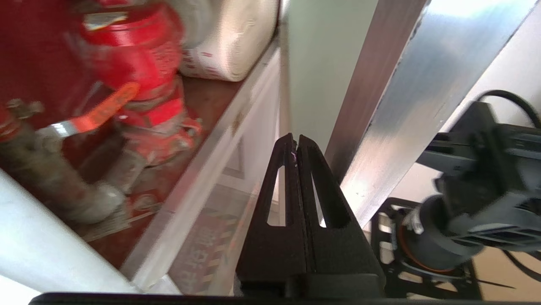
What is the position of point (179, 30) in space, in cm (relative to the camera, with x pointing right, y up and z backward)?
(-10.7, 14.8, -32.4)

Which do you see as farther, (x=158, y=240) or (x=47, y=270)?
(x=158, y=240)

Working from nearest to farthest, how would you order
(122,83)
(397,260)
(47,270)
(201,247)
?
(47,270) < (122,83) < (397,260) < (201,247)

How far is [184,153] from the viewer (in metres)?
0.426

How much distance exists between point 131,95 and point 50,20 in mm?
126

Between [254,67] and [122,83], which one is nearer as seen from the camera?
[122,83]

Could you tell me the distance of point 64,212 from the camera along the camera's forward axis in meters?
0.307

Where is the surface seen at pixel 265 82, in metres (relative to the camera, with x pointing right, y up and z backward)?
(-0.011, 0.160, -0.605)

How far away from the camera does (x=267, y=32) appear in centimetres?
60.1

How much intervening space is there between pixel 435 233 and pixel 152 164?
15.56 inches

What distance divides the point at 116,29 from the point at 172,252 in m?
0.297

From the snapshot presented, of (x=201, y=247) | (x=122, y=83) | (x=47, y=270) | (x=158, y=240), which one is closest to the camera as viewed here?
(x=47, y=270)

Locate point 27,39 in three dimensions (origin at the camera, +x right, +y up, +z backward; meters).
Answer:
(-0.263, 0.125, -0.298)

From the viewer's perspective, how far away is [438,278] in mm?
404

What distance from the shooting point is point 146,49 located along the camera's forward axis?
0.943 ft

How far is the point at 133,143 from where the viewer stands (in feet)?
1.213

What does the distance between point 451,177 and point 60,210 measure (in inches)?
16.96

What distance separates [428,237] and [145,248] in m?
0.368

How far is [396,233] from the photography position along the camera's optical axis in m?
0.438

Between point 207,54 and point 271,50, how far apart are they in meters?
0.215

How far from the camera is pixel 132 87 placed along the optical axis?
0.305 m

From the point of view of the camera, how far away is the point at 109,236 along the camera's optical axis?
0.341 meters
